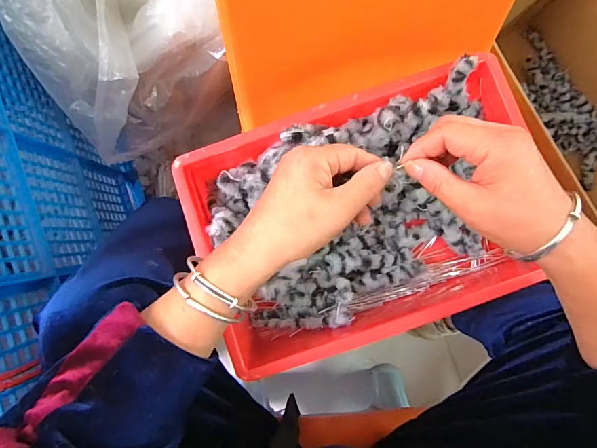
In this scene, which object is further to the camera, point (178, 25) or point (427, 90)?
point (178, 25)

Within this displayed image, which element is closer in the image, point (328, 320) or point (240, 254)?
point (240, 254)

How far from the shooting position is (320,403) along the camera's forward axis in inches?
32.67

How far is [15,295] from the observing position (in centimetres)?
39.8

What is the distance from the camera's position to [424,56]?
1.569ft

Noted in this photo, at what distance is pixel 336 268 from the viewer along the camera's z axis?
0.442 metres

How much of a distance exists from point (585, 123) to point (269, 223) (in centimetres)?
80.0

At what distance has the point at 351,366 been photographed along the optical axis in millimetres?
810

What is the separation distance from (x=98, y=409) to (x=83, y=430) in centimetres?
1.5

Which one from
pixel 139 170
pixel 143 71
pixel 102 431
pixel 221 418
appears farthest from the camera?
pixel 139 170

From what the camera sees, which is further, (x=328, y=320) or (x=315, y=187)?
(x=328, y=320)

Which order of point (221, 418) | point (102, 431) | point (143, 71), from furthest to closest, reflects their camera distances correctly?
1. point (143, 71)
2. point (221, 418)
3. point (102, 431)

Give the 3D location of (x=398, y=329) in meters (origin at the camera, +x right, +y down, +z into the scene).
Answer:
(0.103, 0.108, 0.404)

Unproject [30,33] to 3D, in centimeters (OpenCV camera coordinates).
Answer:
(-29.1, -20.7, 42.7)

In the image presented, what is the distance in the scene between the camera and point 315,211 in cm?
28.2

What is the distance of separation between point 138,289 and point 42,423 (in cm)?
12.3

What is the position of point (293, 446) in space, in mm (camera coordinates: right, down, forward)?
(-6, 264, 466)

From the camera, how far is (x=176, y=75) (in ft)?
1.768

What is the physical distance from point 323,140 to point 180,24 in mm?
257

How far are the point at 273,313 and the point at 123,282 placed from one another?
171 millimetres

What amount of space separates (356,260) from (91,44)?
16.22 inches

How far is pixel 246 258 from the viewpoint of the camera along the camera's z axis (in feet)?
0.924

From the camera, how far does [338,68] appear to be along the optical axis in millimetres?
478
